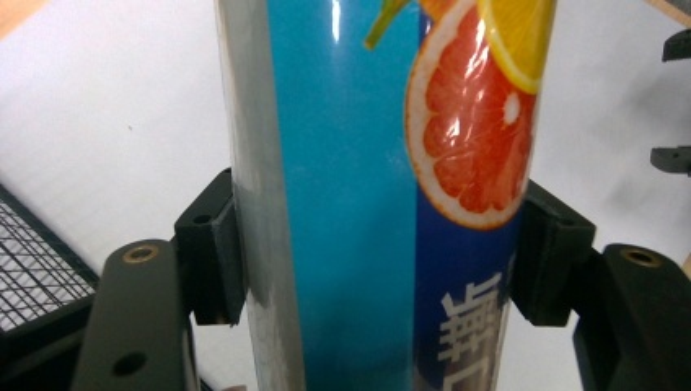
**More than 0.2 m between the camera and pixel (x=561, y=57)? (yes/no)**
yes

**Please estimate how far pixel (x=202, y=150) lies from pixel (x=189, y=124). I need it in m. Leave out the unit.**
0.023

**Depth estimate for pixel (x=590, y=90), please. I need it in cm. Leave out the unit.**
27.9

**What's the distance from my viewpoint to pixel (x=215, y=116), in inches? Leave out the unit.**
10.3

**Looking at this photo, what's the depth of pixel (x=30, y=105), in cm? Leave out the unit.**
25.9

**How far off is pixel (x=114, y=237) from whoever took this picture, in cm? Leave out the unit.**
24.2

